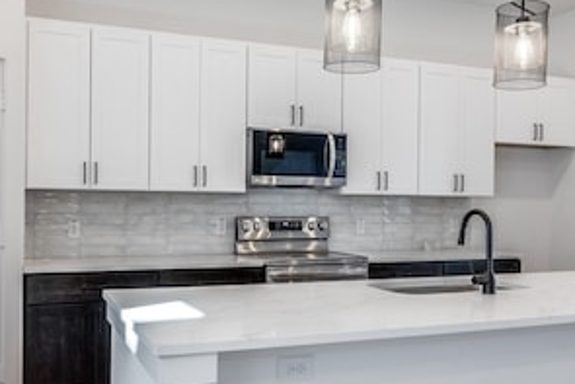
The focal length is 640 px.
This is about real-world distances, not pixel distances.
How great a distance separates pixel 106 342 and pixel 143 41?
1946 millimetres

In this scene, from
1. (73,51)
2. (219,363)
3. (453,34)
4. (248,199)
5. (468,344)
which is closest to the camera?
(219,363)

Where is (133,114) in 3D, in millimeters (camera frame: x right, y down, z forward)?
(-1016, -513, 4186)

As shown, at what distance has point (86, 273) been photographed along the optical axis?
374 centimetres

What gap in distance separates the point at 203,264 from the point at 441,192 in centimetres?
217

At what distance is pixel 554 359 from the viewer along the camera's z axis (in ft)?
8.30

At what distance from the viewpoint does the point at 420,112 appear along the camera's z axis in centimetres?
515

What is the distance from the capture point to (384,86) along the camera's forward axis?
5004mm

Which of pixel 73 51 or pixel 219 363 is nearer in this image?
pixel 219 363

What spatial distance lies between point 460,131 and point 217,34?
2.14 metres

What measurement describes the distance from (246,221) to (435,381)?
8.79 feet

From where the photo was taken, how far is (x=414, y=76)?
5121 millimetres

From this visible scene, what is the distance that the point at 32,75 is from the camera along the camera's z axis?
389cm

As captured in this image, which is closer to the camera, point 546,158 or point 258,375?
point 258,375

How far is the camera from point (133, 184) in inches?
165

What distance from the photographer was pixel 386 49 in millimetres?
5465

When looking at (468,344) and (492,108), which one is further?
(492,108)

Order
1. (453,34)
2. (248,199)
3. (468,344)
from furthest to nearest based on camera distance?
(453,34), (248,199), (468,344)

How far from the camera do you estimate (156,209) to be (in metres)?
4.57

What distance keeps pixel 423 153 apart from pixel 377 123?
49cm

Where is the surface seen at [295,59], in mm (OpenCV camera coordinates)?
(55, -965, 4667)

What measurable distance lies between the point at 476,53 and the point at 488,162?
109 centimetres

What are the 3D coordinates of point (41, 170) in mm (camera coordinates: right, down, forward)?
(-1527, -133, 3926)
